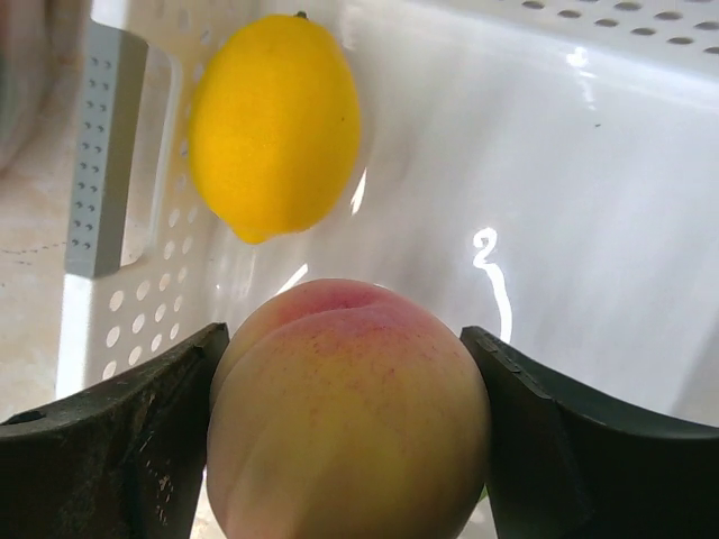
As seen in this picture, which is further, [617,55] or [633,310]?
[633,310]

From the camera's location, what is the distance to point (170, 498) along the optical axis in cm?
9.9

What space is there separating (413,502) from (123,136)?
0.445ft

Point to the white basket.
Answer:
[584, 191]

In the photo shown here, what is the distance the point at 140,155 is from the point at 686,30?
243 millimetres

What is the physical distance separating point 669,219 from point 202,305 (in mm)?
237

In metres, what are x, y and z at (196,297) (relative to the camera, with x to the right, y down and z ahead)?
(-0.085, 0.012, 0.229)

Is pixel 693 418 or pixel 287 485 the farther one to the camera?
pixel 693 418

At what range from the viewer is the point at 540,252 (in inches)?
8.44

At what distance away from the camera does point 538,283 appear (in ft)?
0.714

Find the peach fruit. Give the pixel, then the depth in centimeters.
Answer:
(343,393), 8.9 centimeters

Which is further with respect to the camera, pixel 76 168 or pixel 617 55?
pixel 617 55

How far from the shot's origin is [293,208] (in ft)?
0.551

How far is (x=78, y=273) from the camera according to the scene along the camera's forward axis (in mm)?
147

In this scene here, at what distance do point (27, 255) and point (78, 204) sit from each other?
13.3 centimetres

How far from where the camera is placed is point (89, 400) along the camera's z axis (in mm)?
83

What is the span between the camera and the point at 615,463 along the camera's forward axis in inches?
2.58

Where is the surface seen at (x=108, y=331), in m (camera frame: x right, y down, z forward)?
(-0.094, 0.022, 0.164)

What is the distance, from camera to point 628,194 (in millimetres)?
205
